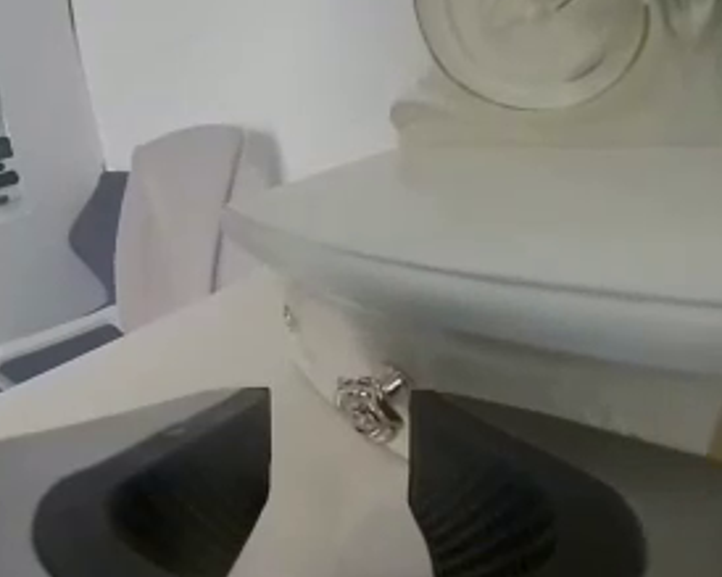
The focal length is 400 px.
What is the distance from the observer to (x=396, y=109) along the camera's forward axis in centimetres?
21.7

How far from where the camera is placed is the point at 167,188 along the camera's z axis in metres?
0.544

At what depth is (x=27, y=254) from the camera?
92.9 centimetres

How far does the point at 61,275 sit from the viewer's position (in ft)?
3.289

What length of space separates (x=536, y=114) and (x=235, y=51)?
34.9 centimetres

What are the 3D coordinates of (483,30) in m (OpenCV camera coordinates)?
(0.059, -0.118, 0.155)

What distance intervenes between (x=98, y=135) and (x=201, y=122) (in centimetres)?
74.4

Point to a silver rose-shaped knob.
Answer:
(367, 404)

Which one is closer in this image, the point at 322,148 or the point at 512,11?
the point at 512,11

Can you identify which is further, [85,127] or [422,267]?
[85,127]

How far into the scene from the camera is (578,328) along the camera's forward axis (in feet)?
0.221

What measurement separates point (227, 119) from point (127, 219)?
0.360m

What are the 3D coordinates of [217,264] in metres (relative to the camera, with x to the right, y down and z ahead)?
(-0.147, -0.021, 0.395)

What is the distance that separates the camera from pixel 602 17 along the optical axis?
120mm

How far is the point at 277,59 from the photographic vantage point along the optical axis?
32.9cm

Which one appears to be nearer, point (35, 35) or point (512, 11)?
point (512, 11)

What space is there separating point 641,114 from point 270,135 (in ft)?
1.126

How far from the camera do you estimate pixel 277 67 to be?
0.334 metres
